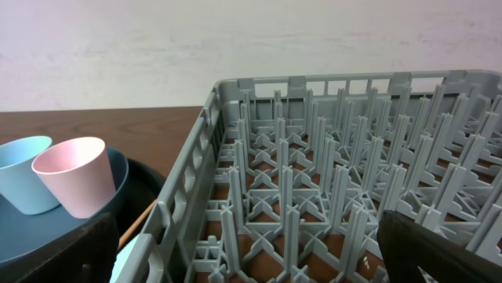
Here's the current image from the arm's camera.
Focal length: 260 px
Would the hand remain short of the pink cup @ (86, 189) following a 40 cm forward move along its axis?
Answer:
no
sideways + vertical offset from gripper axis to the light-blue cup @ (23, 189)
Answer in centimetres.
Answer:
Shift 27.4 cm left and 11.0 cm down.
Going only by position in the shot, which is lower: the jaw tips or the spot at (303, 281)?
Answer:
The spot at (303, 281) is lower in the shot.
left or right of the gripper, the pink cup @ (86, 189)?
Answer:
Left.
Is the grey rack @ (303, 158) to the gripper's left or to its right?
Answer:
right
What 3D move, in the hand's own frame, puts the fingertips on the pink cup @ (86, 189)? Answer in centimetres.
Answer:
Move the gripper 18.6 cm left, 9.9 cm down and 16.6 cm forward.
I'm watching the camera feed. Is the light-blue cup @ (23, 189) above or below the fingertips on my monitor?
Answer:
In the shot, the light-blue cup @ (23, 189) is above the fingertips.
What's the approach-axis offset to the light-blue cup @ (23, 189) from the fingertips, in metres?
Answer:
0.180 m along the approach axis.
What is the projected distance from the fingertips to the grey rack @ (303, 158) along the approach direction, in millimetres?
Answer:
266 mm or so.
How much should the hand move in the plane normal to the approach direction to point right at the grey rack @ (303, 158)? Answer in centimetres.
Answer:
Shift 8.1 cm right and 11.3 cm down.
